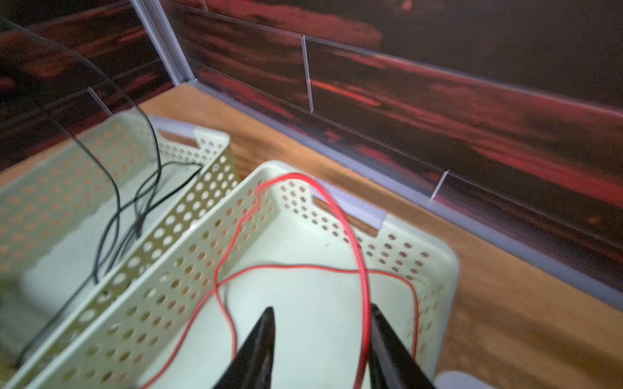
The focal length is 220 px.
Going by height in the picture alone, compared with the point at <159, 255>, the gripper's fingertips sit lower.
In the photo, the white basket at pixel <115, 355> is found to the left of the gripper.
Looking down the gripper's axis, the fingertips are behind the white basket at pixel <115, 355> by 1.6 inches.
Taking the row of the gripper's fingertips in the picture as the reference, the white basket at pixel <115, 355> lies below it.
